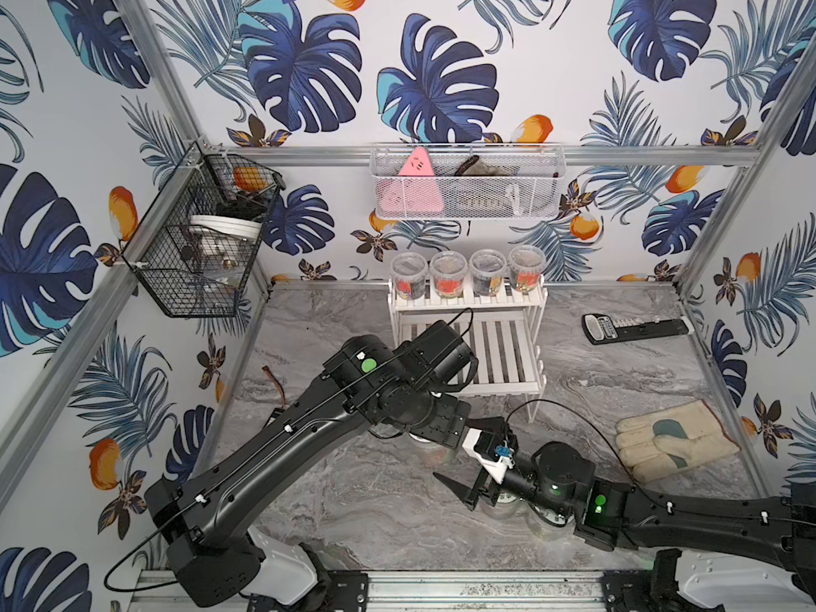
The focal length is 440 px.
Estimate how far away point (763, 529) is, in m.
0.47
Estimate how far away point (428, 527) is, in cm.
83.8
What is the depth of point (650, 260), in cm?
122.9
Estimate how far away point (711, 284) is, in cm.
115.9
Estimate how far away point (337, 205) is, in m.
1.09
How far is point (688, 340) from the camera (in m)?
1.14
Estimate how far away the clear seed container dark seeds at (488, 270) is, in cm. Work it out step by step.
Opposite edges: (488, 246), (488, 295)
Actual size ≈ 9.0 cm
Apparent size = 295 - 246 = 49 px
Distance = focal length * actual size / apparent size = 440 * 9.0 / 49 = 80.8 cm
